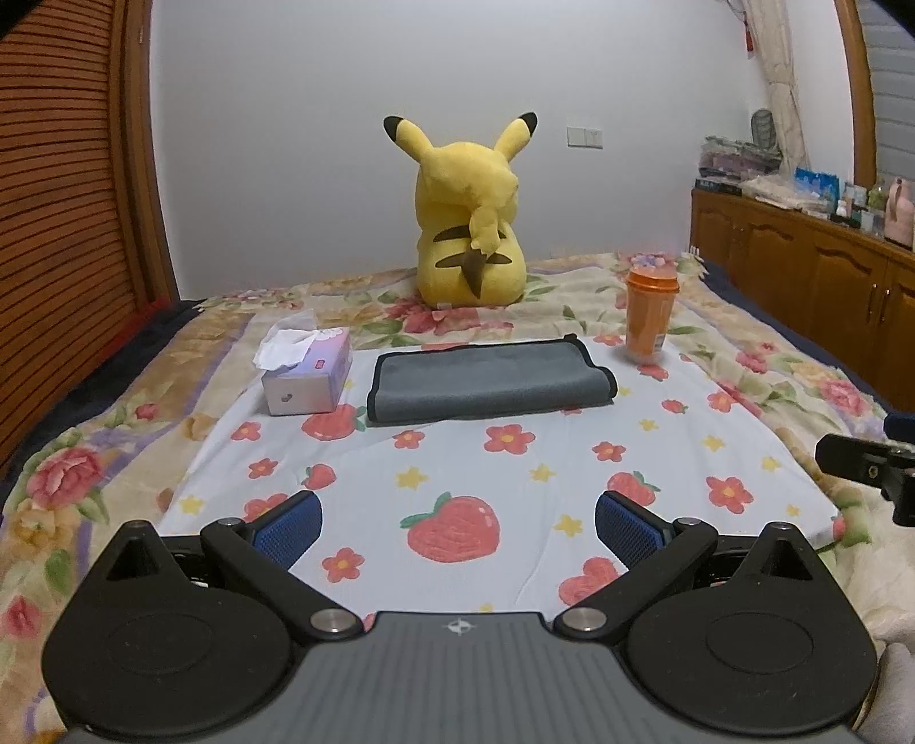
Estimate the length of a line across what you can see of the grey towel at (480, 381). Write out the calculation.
True span ~ 30.4 cm
Endpoints: (369, 393), (608, 368)
Apparent span = sqrt((608 - 369)**2 + (393 - 368)**2) = 240 px
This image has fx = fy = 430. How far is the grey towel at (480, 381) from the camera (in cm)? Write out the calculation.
Distance = focal length * true span / apparent span = 430 * 30.4 / 240 = 54.5 cm
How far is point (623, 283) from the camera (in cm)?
102.7
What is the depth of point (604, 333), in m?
0.752
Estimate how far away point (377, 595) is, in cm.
29.2
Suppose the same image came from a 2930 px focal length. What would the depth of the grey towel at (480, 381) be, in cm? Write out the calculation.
Distance = focal length * true span / apparent span = 2930 * 30.4 / 240 = 371.1 cm
